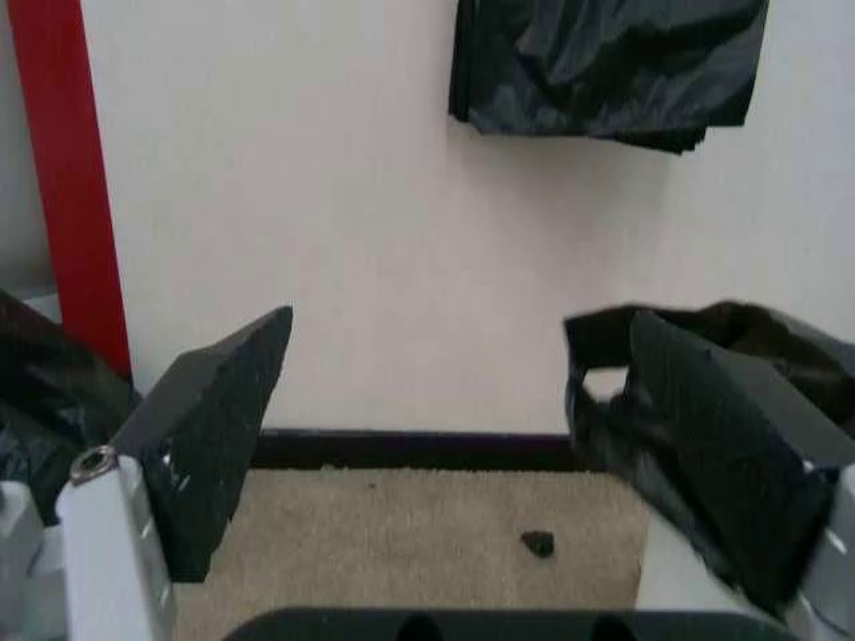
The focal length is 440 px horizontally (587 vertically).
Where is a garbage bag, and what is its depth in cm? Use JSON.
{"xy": [645, 74], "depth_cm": 45.7}
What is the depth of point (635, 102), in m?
0.47
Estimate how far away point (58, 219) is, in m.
0.64
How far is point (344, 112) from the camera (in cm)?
52.9
